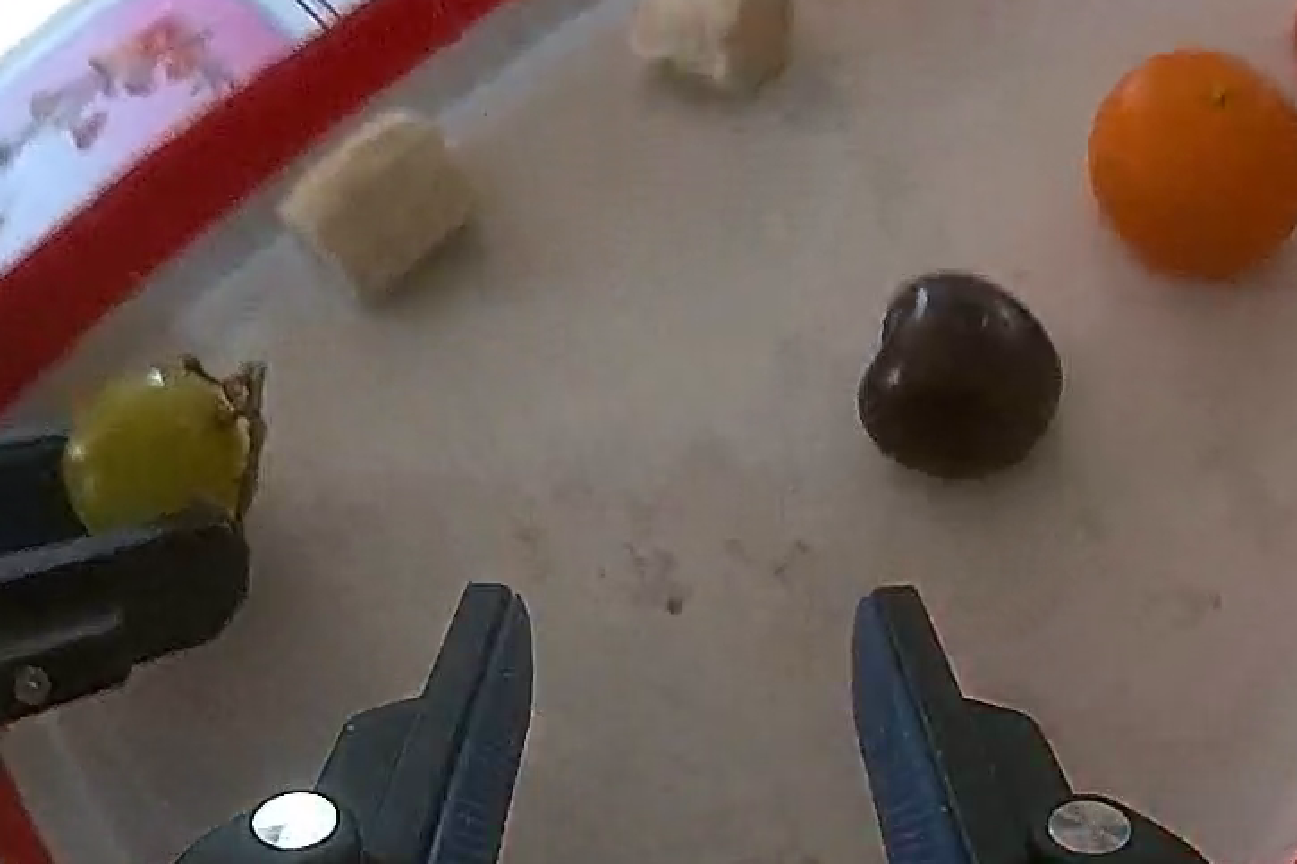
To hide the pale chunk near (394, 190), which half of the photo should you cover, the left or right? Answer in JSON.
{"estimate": "left"}

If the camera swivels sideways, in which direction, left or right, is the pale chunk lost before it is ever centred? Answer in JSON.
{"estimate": "right"}

